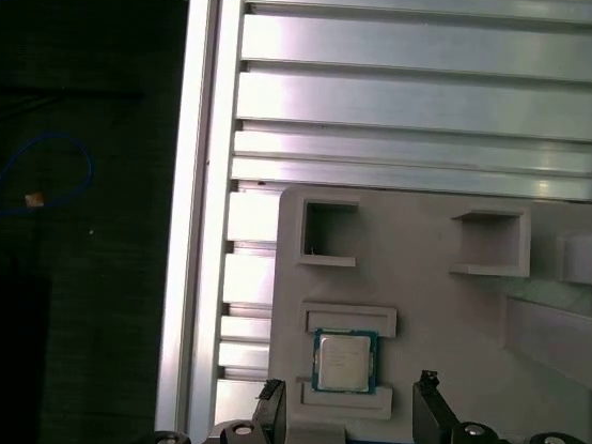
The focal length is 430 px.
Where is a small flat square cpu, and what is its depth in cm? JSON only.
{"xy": [344, 362], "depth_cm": 24.9}
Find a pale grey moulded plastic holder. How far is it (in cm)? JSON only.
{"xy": [433, 309], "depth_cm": 26.4}
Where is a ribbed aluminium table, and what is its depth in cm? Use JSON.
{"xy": [444, 107], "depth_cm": 27.8}
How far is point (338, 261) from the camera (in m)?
0.228
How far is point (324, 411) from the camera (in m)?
0.252
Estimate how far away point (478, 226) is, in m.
0.264
